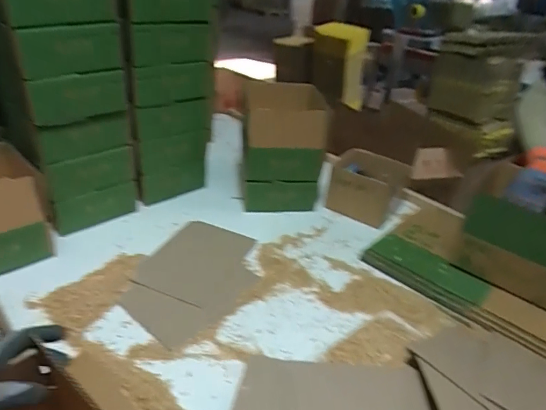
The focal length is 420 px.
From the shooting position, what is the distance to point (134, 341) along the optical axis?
720 millimetres

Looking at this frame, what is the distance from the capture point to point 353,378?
56.8 centimetres

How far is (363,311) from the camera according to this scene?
0.80 m

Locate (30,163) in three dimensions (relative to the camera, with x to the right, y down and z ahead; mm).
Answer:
(-481, -83, 832)

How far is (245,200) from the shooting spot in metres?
1.07

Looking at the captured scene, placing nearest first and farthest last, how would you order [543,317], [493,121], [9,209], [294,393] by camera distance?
1. [294,393]
2. [543,317]
3. [9,209]
4. [493,121]

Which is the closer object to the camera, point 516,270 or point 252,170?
point 516,270

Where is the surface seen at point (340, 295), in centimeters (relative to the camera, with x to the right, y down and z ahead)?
(13.6, 18.0, 83.6)

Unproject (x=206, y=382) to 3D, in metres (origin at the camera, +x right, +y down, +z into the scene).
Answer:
(-0.105, 0.278, 0.656)

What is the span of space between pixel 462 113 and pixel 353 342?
141.7 centimetres

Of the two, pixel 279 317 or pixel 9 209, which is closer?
pixel 279 317

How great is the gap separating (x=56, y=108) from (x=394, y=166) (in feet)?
2.60

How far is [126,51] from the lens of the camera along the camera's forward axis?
83.4 cm

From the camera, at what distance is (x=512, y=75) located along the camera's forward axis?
1.60 metres

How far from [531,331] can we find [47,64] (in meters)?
1.02

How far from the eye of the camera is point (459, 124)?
177.2 cm

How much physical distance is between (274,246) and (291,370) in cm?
39.8

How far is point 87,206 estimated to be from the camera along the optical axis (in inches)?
36.92

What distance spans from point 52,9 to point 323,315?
708 millimetres

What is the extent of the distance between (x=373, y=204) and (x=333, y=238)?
137 mm

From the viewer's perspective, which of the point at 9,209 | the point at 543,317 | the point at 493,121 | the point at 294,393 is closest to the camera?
the point at 294,393

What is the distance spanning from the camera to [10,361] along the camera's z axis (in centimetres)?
40.7
